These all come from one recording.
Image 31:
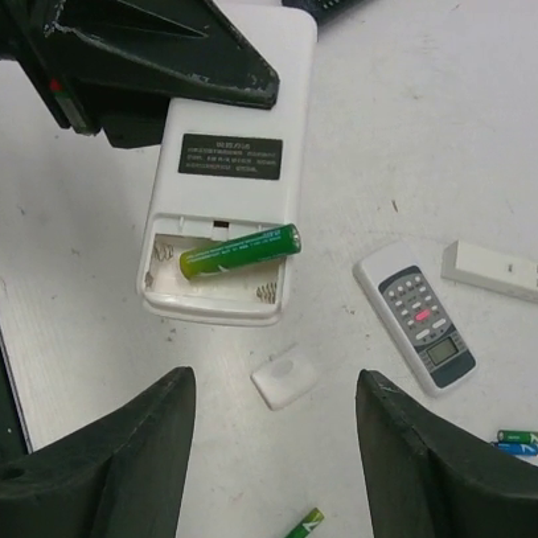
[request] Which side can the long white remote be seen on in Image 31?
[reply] Right
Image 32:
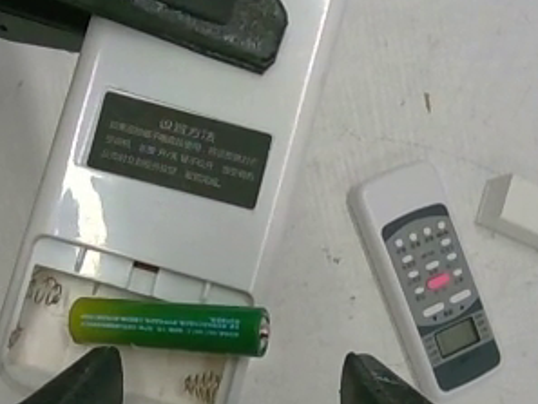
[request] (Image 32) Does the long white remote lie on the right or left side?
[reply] Right
